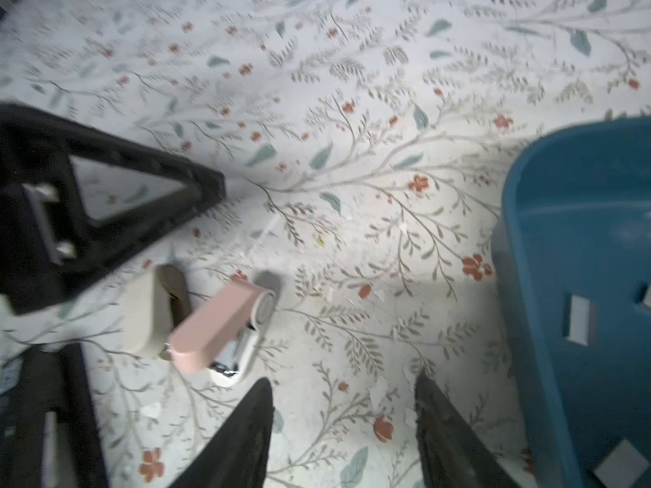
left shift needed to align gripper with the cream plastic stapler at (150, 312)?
yes

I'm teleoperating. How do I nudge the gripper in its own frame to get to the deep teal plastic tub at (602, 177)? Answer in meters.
0.163 m to the right / 0.042 m up / 0.105 m forward

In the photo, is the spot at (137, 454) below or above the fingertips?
below

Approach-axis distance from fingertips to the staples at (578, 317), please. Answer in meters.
0.065 m

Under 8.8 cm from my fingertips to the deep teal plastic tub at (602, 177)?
no

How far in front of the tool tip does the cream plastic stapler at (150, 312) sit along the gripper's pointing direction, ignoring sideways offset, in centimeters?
8.1 cm

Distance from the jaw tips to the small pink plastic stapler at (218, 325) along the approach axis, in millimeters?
60 mm

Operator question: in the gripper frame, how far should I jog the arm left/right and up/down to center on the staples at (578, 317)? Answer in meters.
0.144 m to the right / 0.028 m down

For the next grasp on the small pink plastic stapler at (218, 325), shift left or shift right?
left

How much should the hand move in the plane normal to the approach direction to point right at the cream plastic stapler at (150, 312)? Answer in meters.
0.126 m to the left / 0.035 m down

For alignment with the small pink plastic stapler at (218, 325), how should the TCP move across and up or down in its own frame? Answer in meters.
0.072 m to the left / 0.027 m down

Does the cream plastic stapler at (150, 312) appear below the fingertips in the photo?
no

